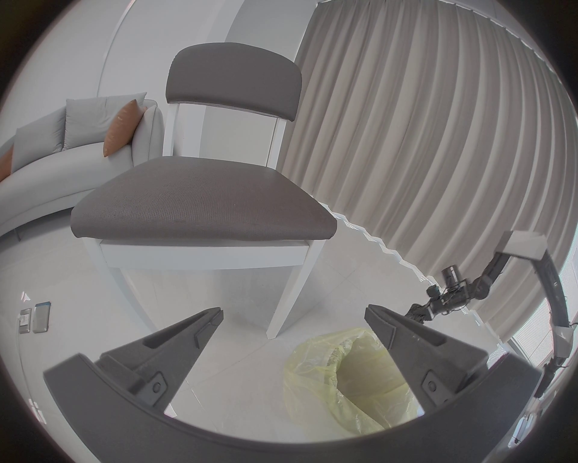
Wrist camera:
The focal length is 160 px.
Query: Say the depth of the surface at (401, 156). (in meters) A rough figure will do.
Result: about 1.03 meters
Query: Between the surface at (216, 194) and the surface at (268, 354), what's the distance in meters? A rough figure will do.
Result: about 0.47 meters
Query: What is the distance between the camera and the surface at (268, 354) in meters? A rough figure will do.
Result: about 0.40 meters
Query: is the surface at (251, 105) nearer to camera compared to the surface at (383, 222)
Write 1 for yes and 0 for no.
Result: 1
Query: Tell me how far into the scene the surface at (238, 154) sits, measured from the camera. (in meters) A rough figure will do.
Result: about 1.75 meters
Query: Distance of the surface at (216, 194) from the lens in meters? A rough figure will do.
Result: about 0.20 meters
